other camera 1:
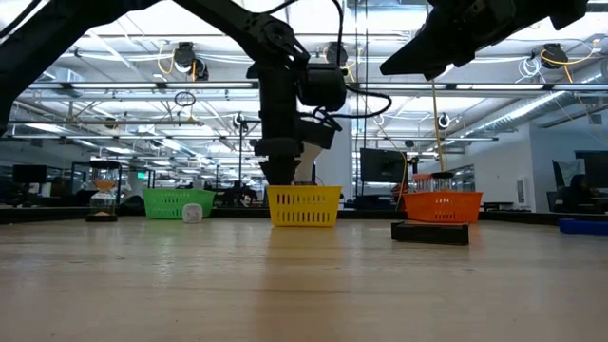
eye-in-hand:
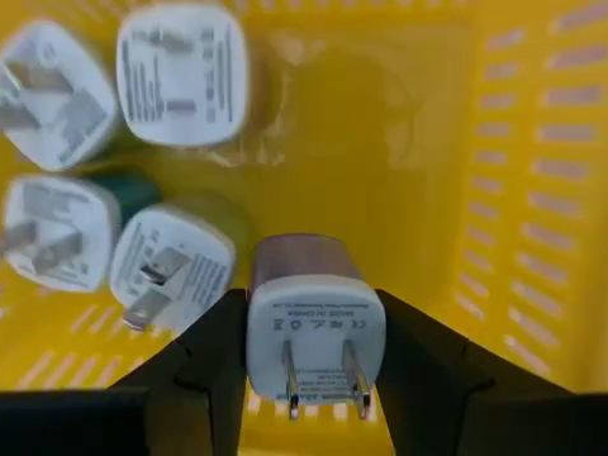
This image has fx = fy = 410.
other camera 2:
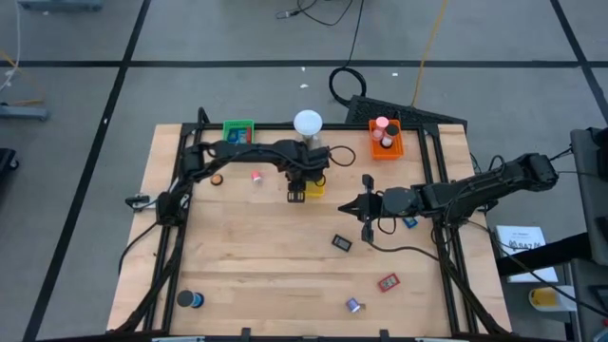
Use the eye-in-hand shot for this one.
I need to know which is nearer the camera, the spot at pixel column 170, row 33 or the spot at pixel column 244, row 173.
spot at pixel column 170, row 33
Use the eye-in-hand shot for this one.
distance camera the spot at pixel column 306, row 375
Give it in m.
0.083
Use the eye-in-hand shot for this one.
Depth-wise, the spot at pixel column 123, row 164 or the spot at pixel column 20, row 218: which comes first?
spot at pixel column 20, row 218
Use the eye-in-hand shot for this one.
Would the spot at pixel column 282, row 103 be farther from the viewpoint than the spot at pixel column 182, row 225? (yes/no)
yes
